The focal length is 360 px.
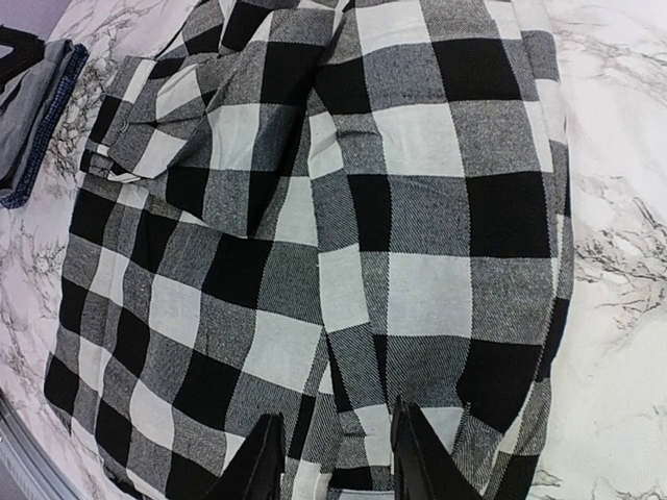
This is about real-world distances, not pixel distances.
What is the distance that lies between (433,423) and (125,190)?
0.872ft

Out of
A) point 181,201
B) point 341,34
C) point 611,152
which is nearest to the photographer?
point 611,152

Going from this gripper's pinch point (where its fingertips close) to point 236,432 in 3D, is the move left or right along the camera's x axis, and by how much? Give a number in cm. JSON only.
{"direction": "left", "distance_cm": 5.2}

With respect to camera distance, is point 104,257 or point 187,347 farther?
point 104,257

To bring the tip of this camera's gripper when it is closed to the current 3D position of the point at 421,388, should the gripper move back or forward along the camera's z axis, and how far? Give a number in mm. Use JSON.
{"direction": "forward", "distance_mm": 57}

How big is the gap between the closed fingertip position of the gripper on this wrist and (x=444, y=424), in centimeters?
8.2

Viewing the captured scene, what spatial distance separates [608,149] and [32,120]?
1.755ft

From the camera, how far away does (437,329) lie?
0.502 feet

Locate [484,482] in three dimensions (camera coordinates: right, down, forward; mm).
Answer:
(71, 106, 126)

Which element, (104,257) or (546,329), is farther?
(104,257)

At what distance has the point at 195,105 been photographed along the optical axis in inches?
8.31

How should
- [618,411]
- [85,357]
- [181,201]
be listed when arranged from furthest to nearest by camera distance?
[85,357] > [181,201] > [618,411]

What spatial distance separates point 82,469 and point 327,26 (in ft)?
1.331

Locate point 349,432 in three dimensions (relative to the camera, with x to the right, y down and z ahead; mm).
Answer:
(12, 92, 162)

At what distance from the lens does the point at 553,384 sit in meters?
0.144

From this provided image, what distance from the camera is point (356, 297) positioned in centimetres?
16.6

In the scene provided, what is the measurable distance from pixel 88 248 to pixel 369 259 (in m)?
0.229

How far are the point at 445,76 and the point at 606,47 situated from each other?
0.412 ft

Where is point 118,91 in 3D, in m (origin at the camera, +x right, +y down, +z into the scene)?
(-0.167, -0.126, 0.239)

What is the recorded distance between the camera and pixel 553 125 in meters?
0.147

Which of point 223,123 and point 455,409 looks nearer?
point 455,409

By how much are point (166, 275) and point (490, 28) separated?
0.809 ft

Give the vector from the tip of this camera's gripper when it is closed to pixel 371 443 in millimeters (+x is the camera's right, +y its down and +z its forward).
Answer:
(21, 43, 62)

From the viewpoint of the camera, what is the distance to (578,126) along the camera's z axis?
0.158 m

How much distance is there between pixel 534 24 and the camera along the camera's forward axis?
6.11 inches

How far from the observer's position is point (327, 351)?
177 millimetres

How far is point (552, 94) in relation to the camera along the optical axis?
149 mm
